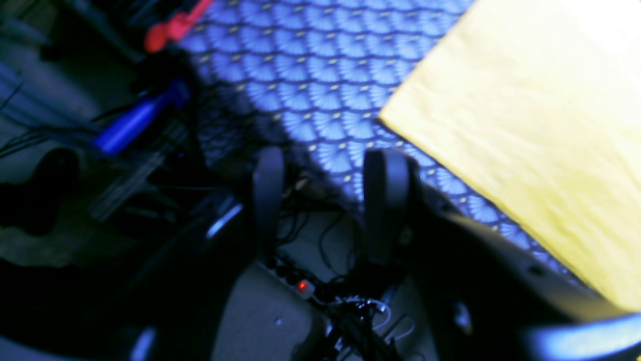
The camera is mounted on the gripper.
(1) Please report the distance between the lens and the point at <452, 35>. [mm] Use a full sentence.
Solution: As far as I can tell, the point at <452, 35> is 282 millimetres from the camera.
(2) If you measured straight from the point at <369, 100> to the point at <277, 67> with a ruler, what would you get in mm? Use a full sentence.
Solution: The distance separating the point at <369, 100> and the point at <277, 67> is roughly 88 millimetres.
(3) What's the distance between the point at <67, 89> and the point at <325, 167> in mm? Use a full sentence.
Solution: Taking depth into account, the point at <67, 89> and the point at <325, 167> are 1262 millimetres apart.
(4) distance from camera to the point at <249, 110> in mm? Use a full sentence.
Solution: The point at <249, 110> is at a depth of 231 millimetres.
(5) What's the distance from my viewpoint to the point at <277, 67> in mm? Use a full sentence.
Solution: The point at <277, 67> is at a depth of 241 millimetres.
(6) What depth would a depth sensor at the camera report for the point at <325, 167> in mm? Use a full sentence.
Solution: The z-distance from the camera to the point at <325, 167> is 231 millimetres.
